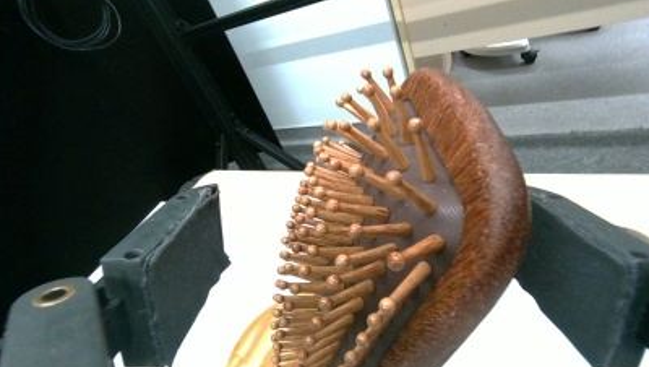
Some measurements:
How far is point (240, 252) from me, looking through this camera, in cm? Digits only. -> 39.2
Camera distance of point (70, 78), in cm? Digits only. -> 115.8
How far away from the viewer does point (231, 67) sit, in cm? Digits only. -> 138.8
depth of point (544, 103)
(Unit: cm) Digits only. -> 135.9
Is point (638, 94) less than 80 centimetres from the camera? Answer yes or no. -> no
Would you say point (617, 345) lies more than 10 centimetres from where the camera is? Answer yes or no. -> no
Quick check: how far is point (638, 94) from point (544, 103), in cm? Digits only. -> 28.3
